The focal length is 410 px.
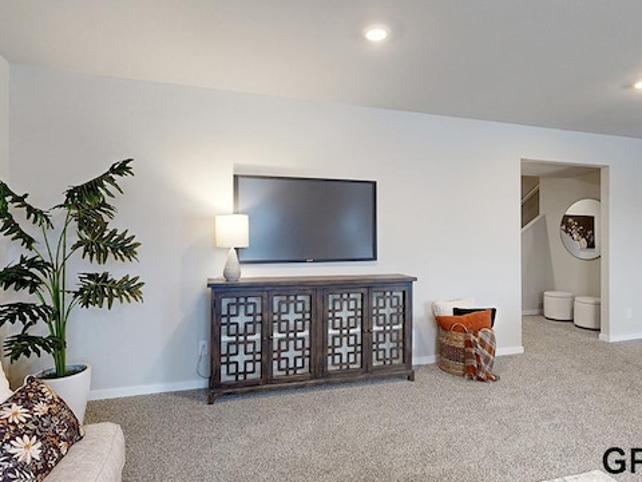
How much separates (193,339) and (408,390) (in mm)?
1795

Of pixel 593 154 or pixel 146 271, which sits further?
pixel 593 154

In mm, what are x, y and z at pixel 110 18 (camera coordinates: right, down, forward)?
(-1190, -1261, 2332)

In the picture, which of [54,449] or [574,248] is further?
[574,248]

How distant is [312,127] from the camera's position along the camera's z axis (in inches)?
143

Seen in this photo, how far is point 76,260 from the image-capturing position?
312 centimetres

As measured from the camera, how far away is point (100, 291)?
259 centimetres

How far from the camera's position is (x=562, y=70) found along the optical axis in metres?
2.94

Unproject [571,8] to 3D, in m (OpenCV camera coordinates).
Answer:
(1.36, -1.25, 2.16)

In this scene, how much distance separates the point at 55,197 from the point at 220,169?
3.98ft

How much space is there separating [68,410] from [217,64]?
7.61 ft

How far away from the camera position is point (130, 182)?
127 inches

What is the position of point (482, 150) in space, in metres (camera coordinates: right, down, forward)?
(1.68, -0.94, 4.18)

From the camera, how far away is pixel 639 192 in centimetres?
488

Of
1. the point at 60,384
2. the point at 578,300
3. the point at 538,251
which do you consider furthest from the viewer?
the point at 538,251

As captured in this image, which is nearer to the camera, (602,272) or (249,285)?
(249,285)

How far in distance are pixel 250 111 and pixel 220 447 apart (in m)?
2.56

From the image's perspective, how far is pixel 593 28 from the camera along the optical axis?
7.75 feet

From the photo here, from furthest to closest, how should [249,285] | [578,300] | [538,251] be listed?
1. [538,251]
2. [578,300]
3. [249,285]

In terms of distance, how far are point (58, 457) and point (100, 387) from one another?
6.09 feet

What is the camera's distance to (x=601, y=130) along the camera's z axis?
14.8ft

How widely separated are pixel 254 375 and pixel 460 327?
1845mm

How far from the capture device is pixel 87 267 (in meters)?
3.14
